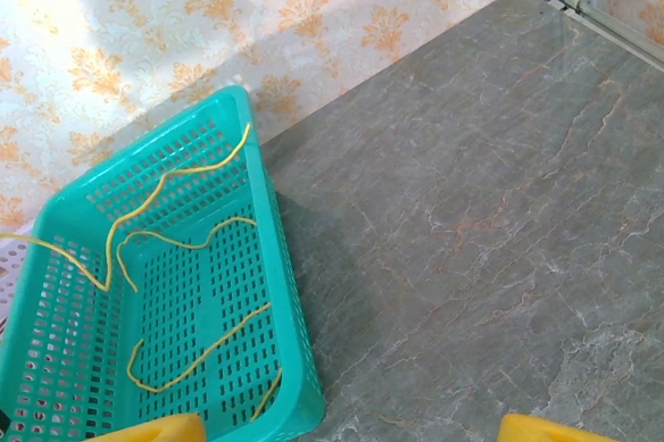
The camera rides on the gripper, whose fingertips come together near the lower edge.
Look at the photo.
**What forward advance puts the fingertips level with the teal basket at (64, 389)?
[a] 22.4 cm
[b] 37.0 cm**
[a]

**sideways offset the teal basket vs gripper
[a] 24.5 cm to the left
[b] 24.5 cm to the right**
[a]

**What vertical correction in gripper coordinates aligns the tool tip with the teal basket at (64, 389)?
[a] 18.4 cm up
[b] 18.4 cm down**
[b]

